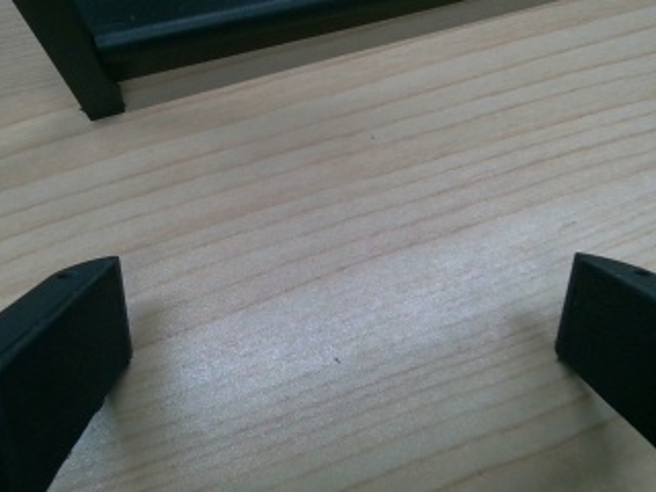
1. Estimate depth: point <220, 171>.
97 mm.
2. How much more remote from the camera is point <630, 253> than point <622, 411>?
27 mm.
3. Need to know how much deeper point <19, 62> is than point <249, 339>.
28 mm.
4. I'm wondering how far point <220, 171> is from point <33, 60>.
62 mm.
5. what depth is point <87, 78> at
90 mm.
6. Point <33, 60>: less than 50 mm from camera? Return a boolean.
False
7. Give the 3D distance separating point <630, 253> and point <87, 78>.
119 mm.
